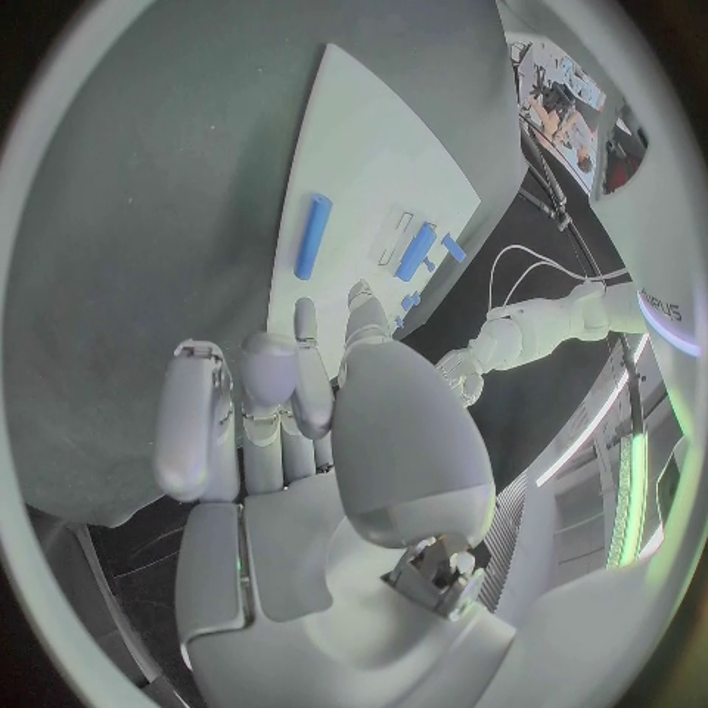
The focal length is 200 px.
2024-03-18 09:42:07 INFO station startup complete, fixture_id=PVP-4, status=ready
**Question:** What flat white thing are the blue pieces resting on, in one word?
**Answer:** Board

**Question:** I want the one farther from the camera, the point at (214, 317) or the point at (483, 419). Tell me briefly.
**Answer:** The point at (483, 419) is farther.

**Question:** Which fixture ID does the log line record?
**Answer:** PVP-4

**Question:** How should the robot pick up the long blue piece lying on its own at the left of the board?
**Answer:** Pinch it gently across its middle.

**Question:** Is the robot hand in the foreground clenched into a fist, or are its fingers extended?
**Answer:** Its fingers are extended rather than clenched into a fist.

